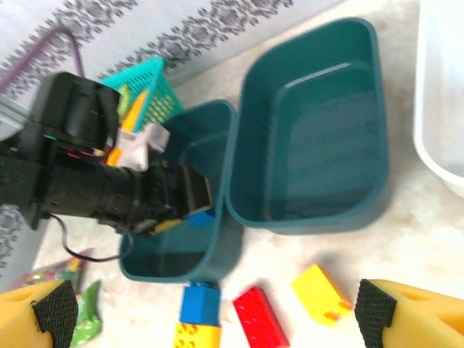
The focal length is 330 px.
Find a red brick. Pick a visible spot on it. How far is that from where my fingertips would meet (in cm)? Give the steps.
Where the fingertips would meet: at (217, 296), depth: about 9.3 cm
Red brick: at (259, 323), depth: about 31.8 cm
Ahead = object depth - fingertip depth = 31.8 - 9.3 = 22.5 cm
Right of the fingertips: about 4.2 cm
Down from the fingertips: about 11.2 cm
Straight-line distance = sqrt(ahead^2 + right^2 + down^2) = sqrt(22.5^2 + 4.2^2 + 11.2^2) = 25.5 cm
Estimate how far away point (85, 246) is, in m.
0.612
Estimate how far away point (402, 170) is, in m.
0.318
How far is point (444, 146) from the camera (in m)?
0.297
